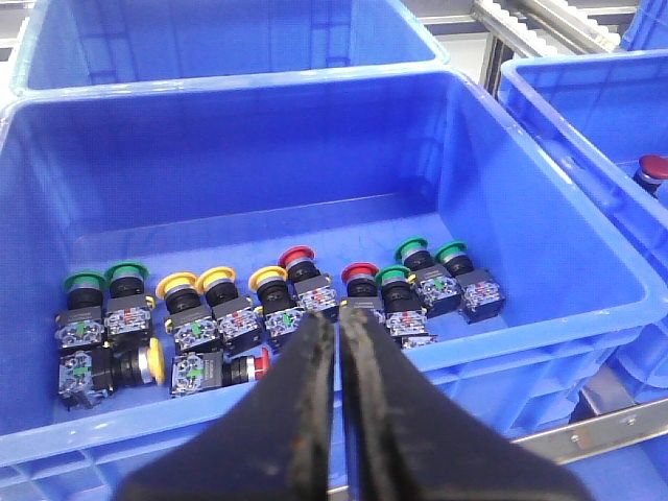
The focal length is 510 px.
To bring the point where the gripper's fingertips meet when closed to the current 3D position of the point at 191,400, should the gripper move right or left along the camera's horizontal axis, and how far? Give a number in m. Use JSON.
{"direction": "left", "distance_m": 0.070}

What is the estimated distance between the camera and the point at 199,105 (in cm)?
47.2

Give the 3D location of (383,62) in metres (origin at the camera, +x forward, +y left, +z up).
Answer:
(0.683, -0.065, 0.221)

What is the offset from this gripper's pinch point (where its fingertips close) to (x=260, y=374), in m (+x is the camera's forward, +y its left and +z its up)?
(0.295, 0.059, -0.083)

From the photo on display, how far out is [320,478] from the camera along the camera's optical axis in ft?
0.214

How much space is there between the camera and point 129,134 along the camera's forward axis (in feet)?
1.549

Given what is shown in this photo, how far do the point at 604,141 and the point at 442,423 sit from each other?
678 mm

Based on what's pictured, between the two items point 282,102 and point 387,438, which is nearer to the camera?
point 387,438

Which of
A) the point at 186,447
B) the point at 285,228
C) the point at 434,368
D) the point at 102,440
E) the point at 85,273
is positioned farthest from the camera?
the point at 285,228

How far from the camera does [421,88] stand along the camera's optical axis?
529mm

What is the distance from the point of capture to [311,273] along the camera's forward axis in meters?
0.491

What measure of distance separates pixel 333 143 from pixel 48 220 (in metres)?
0.280

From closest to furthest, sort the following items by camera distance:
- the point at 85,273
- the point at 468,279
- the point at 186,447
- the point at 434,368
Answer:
the point at 186,447
the point at 434,368
the point at 85,273
the point at 468,279

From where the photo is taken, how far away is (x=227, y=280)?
469 millimetres

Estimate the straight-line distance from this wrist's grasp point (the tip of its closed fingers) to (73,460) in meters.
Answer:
0.203

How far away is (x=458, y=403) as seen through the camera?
33.7cm

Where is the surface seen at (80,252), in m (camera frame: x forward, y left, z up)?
(0.520, 0.254, -0.023)

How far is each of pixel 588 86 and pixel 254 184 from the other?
394 mm

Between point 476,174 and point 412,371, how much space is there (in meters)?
0.447

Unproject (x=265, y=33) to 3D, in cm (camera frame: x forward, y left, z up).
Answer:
(75.2, 10.0, 28.3)

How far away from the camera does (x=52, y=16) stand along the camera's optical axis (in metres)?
0.590

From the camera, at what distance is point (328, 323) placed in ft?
0.340

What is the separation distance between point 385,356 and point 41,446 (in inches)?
8.46

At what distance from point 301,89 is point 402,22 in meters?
0.209

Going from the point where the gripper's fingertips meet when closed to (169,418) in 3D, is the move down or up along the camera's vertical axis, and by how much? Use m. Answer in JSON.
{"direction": "down", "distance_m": 0.057}

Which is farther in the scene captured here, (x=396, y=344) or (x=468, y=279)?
(x=468, y=279)

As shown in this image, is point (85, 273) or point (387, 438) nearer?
point (387, 438)
